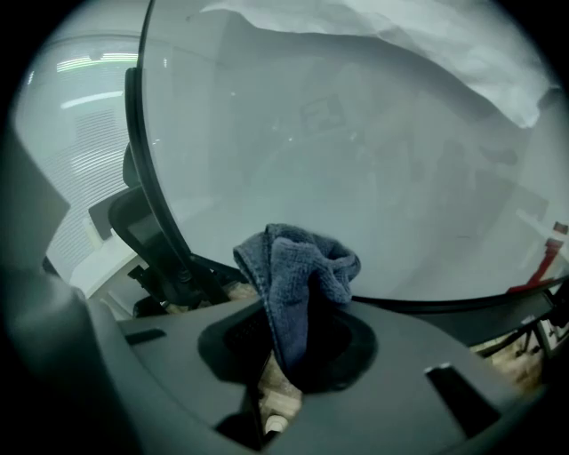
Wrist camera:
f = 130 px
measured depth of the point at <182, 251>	19 centimetres
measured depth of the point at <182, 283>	56 centimetres
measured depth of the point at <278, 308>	7 centimetres
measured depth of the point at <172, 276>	51 centimetres
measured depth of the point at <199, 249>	16 centimetres
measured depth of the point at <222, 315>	6 centimetres
